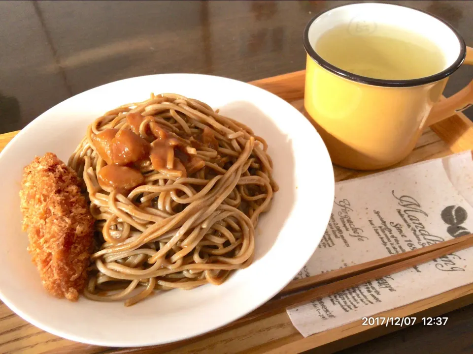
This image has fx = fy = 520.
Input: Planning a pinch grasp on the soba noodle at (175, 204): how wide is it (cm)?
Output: About 13.2 centimeters across.
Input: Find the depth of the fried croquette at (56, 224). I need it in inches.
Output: It's about 11.1 inches away.
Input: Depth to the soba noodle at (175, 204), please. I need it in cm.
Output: It's about 30.4 centimeters away.
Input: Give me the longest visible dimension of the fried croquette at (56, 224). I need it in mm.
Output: About 82 millimeters, I think.
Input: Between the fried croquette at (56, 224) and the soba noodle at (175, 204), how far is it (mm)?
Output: My estimate is 66 millimeters.
